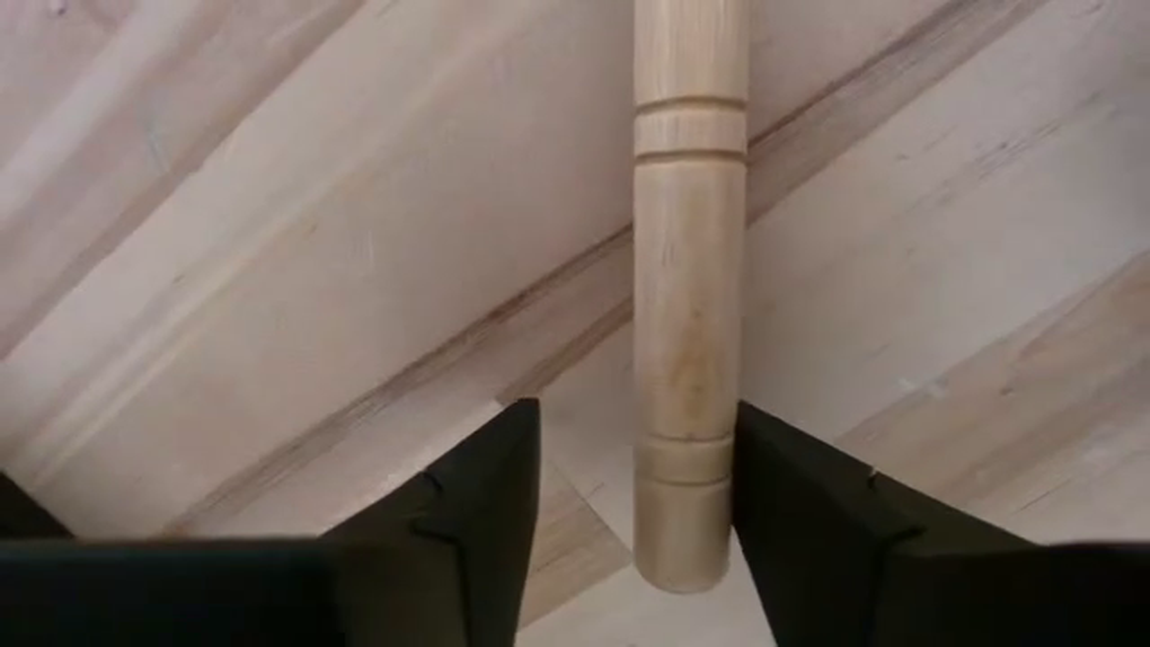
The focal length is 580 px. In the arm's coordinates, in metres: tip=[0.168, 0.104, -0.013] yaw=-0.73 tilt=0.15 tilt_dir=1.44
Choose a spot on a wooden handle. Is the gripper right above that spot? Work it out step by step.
Wooden handle: at (692, 45)
Going straight down, the gripper lands at: (633, 430)
Offset right in the image ≈ 0.008 m
Offset up in the image ≈ 0.063 m
Image right, in the arm's axes = (cos(yaw), sin(yaw)) = (cos(-0.73), sin(-0.73)) = (0.745, -0.667)
Image up, in the arm's axes = (-sin(yaw), cos(yaw)) = (0.667, 0.745)
Move = offset right × image right + offset up × image up = 0.008 × (0.745, -0.667) + 0.063 × (0.667, 0.745) = (0.048, 0.042) m
Target = tip + move = (0.168, 0.104) + (0.048, 0.042) = (0.216, 0.146) m
Distance to move = √(0.048² + 0.042²) = 0.064 m
Lined up (within 0.02 m)? 0.064 ≥ 0.02, so no
